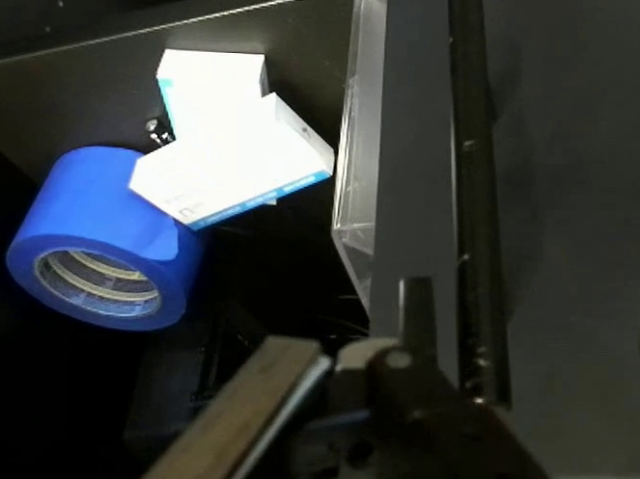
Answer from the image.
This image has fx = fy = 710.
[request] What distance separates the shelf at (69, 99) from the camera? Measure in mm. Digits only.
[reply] 457
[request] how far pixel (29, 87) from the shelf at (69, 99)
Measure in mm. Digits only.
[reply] 23
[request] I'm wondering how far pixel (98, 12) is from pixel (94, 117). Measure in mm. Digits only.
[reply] 197
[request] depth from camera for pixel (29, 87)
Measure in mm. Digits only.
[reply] 455
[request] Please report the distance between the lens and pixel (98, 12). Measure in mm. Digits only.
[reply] 622
